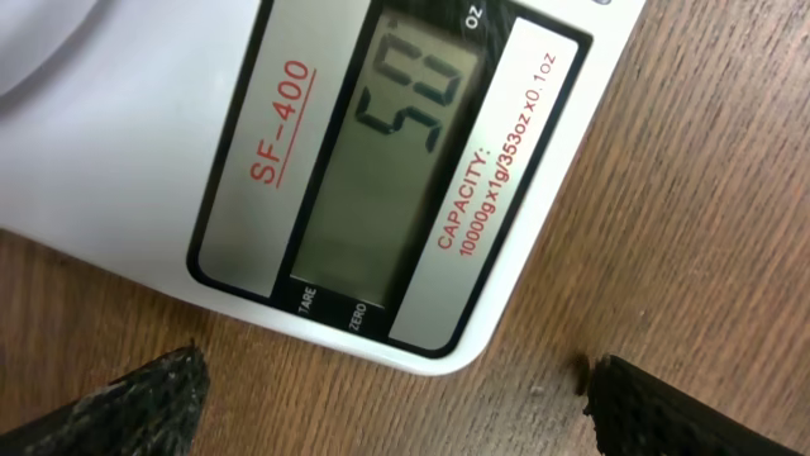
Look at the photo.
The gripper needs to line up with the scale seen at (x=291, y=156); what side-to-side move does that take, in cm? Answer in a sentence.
The horizontal offset in the image from the tool tip to the scale is 2.0 centimeters left.
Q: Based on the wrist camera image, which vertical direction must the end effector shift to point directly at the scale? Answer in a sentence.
To line up on the scale, the camera view shows the gripper should go up.
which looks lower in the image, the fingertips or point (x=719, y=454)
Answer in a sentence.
Point (x=719, y=454) is lower in the image.
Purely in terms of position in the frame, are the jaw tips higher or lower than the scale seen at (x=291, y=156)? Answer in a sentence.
In the frame, the jaw tips appear lower than the scale seen at (x=291, y=156).
